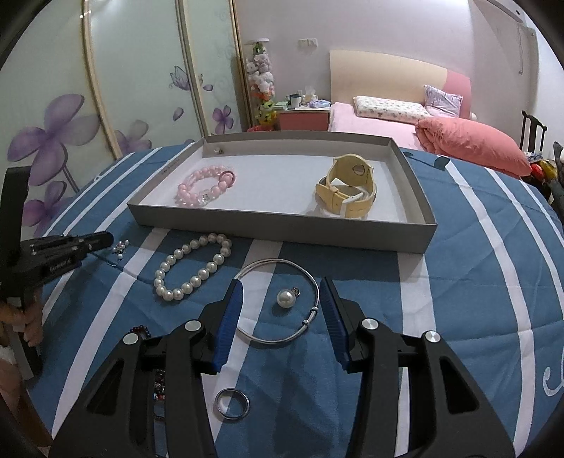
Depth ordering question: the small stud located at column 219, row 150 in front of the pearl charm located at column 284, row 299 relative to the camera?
no
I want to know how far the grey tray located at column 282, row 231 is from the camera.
18.4 centimetres
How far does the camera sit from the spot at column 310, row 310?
14.6 centimetres
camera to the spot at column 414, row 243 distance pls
15.9 centimetres
